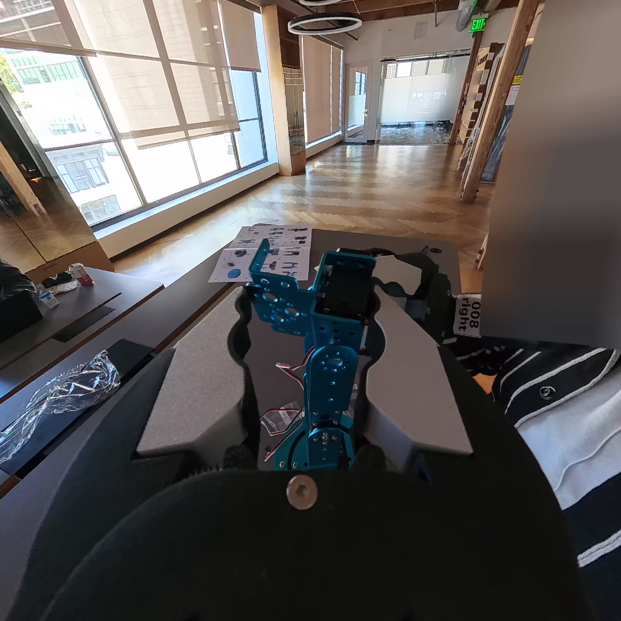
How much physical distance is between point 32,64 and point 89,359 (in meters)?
3.761

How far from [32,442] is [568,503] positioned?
676mm

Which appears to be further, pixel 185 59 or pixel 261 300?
pixel 185 59

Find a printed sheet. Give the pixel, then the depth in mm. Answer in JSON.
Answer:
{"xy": [278, 248], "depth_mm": 858}

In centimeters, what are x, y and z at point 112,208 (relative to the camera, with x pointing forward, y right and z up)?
(337.2, -256.0, 132.5)

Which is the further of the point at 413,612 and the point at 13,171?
the point at 13,171

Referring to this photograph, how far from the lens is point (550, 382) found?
274 millimetres

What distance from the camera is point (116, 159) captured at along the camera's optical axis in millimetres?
3282

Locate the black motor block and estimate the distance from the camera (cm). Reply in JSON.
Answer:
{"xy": [346, 289], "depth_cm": 12.3}

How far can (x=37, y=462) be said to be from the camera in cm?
38.9

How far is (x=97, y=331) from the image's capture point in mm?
1203

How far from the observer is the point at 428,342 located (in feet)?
0.302

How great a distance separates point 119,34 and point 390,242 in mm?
4417

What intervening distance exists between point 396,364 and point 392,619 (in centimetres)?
5.5

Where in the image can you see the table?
[386, 242]

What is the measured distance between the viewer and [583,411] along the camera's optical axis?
243 millimetres

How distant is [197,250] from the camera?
334.4 cm

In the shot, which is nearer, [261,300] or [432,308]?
[261,300]

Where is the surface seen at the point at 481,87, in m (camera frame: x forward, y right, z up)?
(4.955, 3.245, 4.235)

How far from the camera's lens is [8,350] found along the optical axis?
1.130 metres
